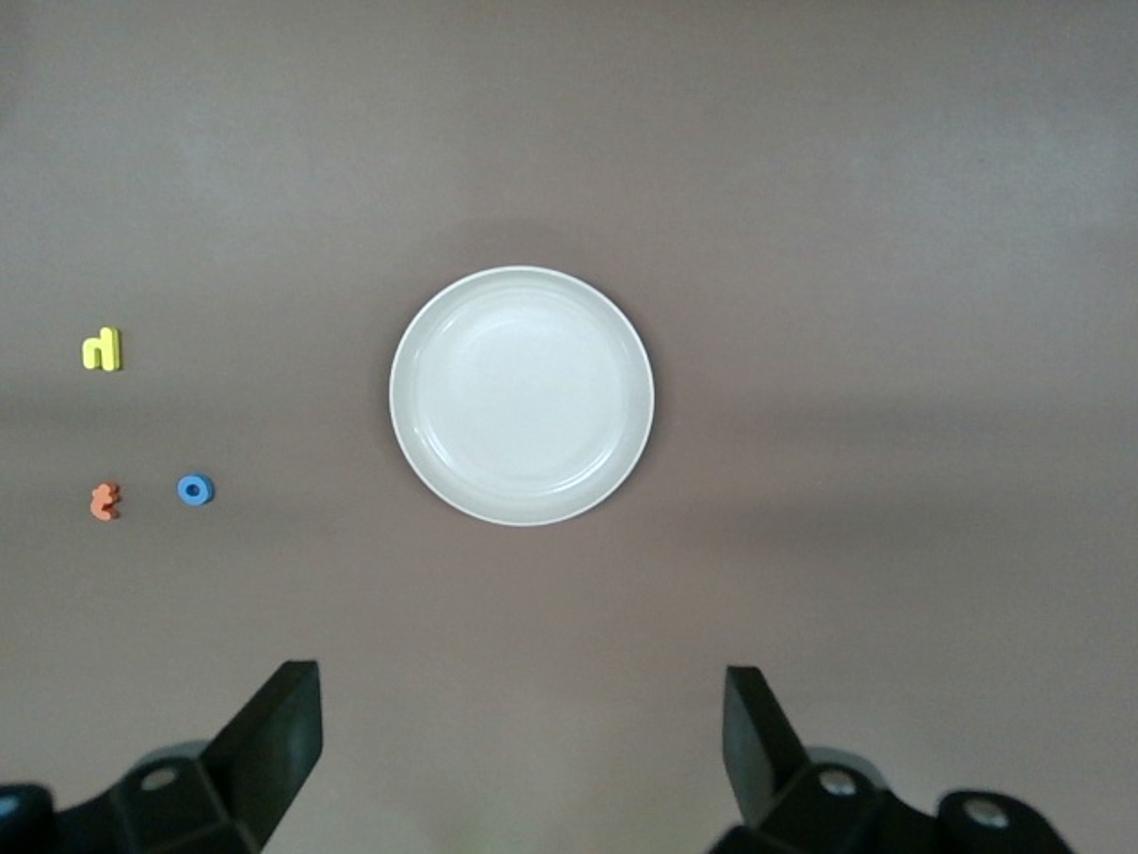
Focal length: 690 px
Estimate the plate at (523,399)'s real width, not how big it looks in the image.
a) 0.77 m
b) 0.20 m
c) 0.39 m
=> b) 0.20 m
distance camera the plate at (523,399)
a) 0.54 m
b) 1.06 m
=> a) 0.54 m
